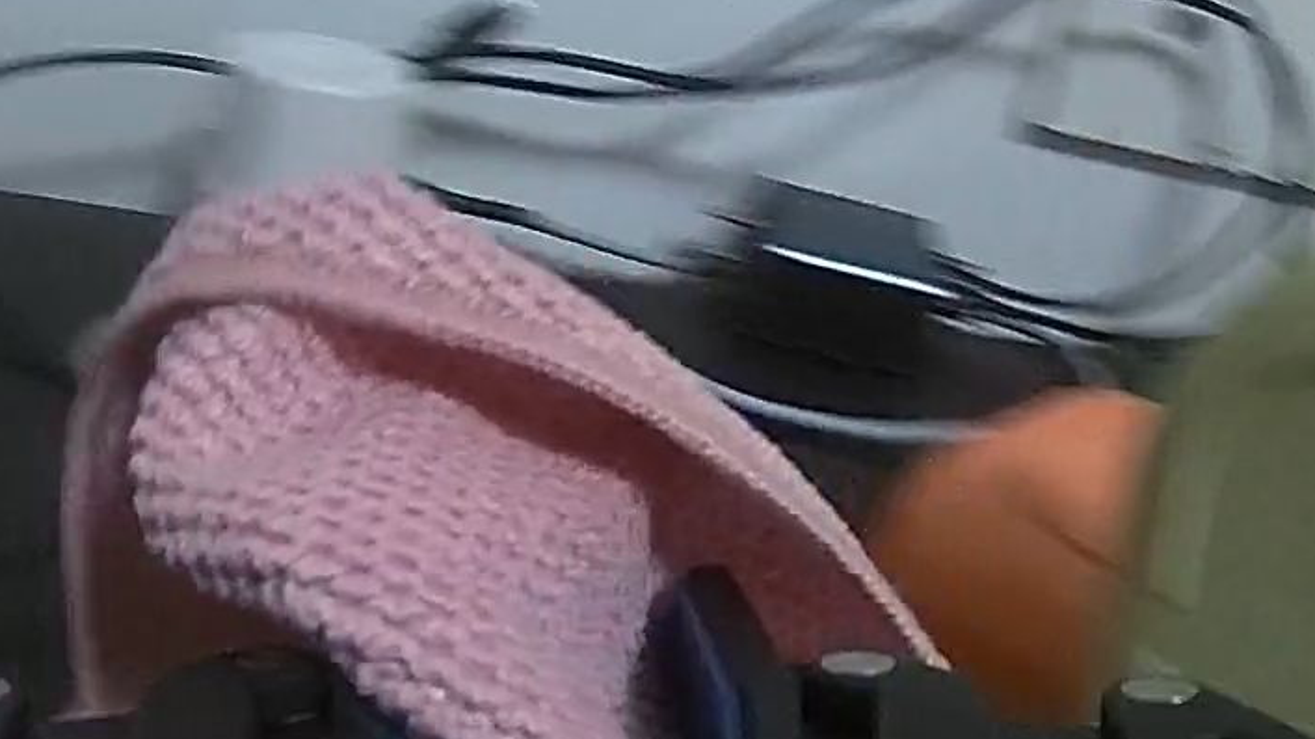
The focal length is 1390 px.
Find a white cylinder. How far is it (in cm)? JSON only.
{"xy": [311, 108], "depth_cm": 33.5}
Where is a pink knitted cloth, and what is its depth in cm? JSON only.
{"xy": [363, 429], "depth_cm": 11.9}
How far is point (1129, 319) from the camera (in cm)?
47.4
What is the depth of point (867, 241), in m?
0.417
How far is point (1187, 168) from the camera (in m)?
0.461
